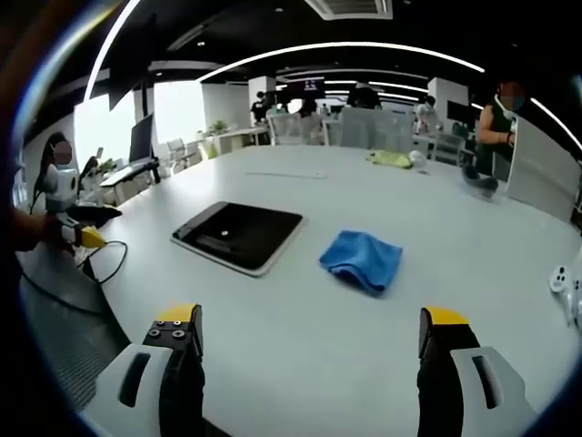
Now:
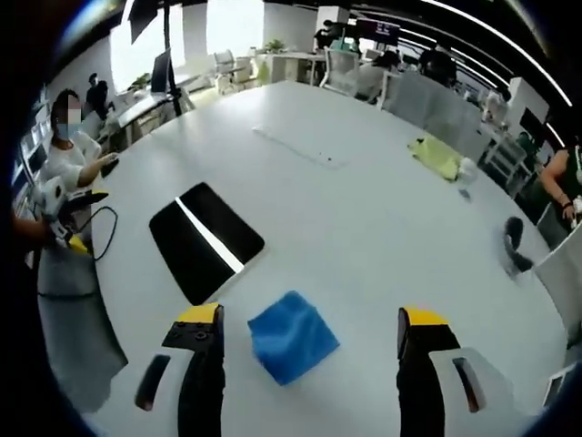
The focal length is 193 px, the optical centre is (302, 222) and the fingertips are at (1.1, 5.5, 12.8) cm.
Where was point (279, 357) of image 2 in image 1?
[363, 269]
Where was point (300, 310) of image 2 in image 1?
[358, 236]
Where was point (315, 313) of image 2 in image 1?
[369, 235]
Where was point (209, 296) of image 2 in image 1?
[269, 257]
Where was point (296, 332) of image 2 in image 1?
[366, 247]
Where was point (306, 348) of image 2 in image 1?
[380, 256]
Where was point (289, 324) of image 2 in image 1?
[355, 248]
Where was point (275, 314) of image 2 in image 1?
[340, 245]
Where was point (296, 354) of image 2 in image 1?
[375, 264]
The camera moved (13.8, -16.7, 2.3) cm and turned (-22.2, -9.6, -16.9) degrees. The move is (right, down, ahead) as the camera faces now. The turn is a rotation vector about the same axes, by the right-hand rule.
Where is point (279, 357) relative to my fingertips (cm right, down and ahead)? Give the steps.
In image 1: (363, 269)
Lens distortion: too large to triangulate
Depth by eye ≈ 18.9 cm
Right of the camera ≈ -2.7 cm
Down from the camera ≈ 16.2 cm
Offset = (right, down, depth) - fingertips = (-2.7, 16.2, 18.9) - (1.1, 5.5, 12.8) = (-3.8, 10.7, 6.1) cm
Between the fingers? no
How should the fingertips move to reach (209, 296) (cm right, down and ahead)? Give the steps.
In image 1: (269, 257)
Lens distortion: too large to triangulate
Depth by eye ≈ 24.3 cm
Right of the camera ≈ -13.5 cm
Down from the camera ≈ 10.8 cm
Offset = (right, down, depth) - fingertips = (-13.5, 10.8, 24.3) - (1.1, 5.5, 12.8) = (-14.6, 5.3, 11.5) cm
Between the fingers? no
